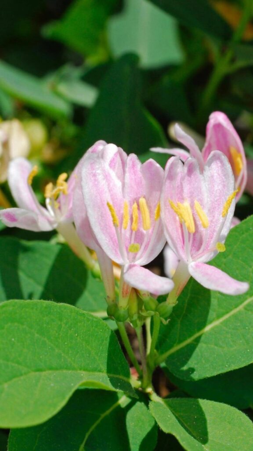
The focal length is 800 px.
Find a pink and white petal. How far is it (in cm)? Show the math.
Location: (97, 202)
Edge pixels: (94, 153), (114, 261)
Apparent size = √((114 - 94)² + (261 - 153)²) = 110 px
Actual size ≈ 1.1 cm
Depth = focal length · actual size / apparent size = 800 · 1.1 / 110 = 8.0 cm
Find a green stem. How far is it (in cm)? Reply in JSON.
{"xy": [143, 359], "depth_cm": 8.9}
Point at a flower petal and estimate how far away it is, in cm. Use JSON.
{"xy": [227, 146], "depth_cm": 9.7}
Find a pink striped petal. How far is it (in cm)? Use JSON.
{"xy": [216, 279], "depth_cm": 7.9}
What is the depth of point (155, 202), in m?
0.08
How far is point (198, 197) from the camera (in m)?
0.08
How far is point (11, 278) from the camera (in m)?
0.10
